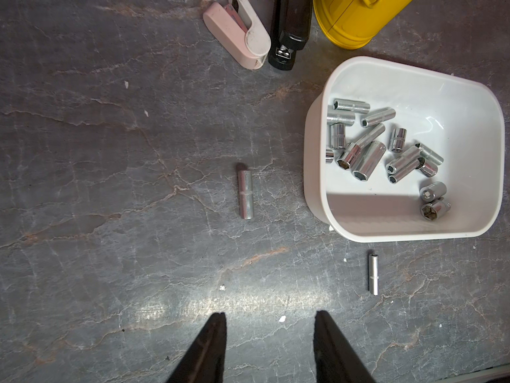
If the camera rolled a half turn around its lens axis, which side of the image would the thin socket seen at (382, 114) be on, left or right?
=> left
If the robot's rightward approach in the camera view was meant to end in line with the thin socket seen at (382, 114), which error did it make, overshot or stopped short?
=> stopped short
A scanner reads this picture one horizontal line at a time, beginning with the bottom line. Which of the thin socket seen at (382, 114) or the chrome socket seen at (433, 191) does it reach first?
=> the chrome socket
